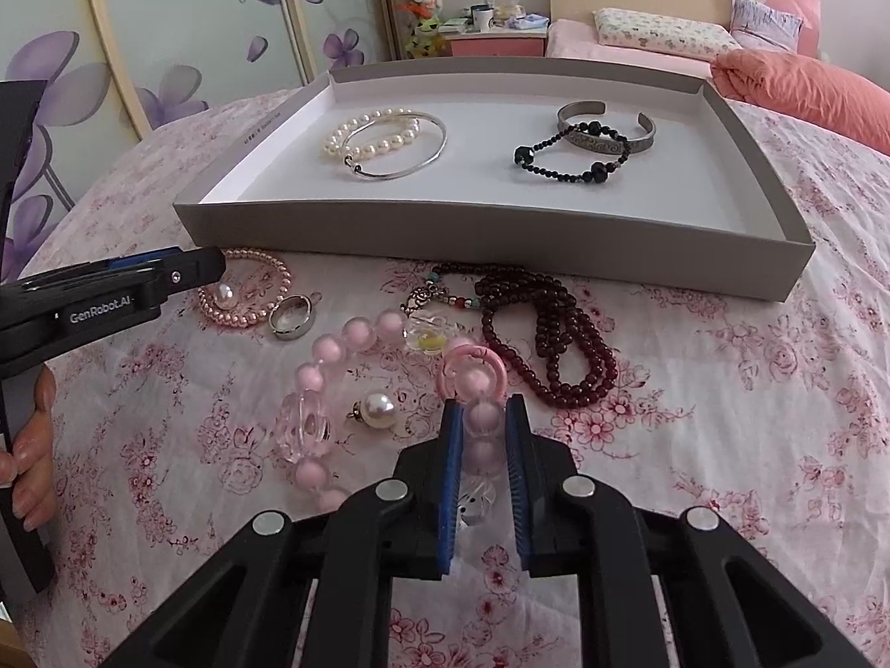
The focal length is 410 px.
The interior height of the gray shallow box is 3 centimetres.
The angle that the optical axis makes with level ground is 53°.
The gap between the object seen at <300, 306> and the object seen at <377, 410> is 5 centimetres.
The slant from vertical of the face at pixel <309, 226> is 3°.
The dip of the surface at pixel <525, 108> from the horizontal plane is 3°.
